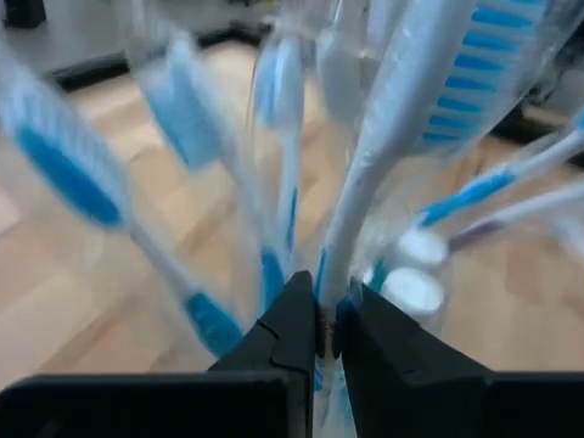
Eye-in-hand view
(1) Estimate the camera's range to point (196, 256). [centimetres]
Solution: 27.2 cm
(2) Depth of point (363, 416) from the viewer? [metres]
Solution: 0.077 m
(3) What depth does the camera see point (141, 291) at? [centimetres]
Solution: 24.2 cm
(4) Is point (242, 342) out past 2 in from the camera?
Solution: yes
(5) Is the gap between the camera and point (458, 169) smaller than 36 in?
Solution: yes
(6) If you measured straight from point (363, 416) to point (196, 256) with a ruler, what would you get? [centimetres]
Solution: 21.1 cm
